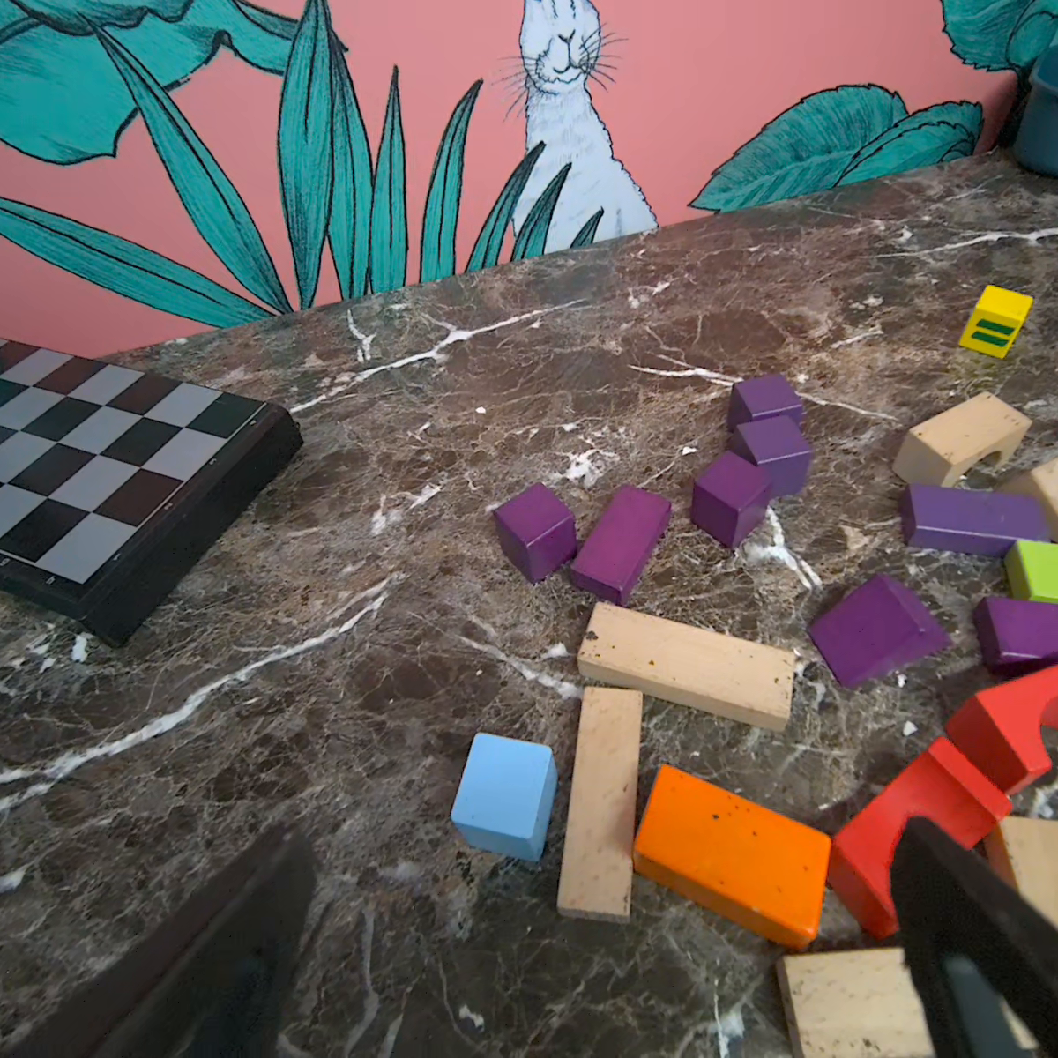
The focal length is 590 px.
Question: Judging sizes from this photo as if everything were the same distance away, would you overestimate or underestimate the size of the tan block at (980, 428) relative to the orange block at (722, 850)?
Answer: underestimate

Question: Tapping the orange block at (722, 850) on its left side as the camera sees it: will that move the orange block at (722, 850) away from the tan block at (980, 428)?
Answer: no

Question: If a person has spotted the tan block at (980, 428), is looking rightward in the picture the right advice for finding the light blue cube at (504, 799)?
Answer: no

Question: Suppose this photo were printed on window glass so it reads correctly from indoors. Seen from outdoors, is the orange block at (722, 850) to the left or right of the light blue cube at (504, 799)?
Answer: left

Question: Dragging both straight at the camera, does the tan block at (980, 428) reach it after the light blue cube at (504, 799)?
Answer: yes

